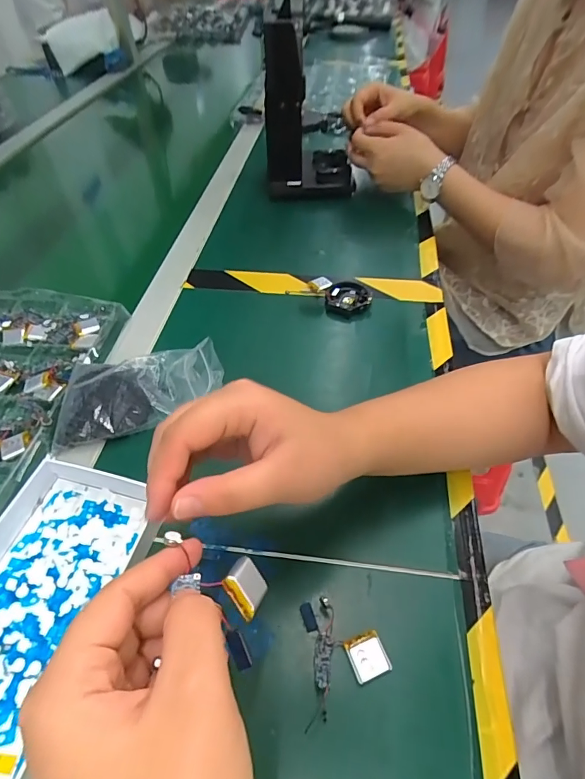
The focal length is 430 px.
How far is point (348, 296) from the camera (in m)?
0.467
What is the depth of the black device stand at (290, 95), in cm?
58.3
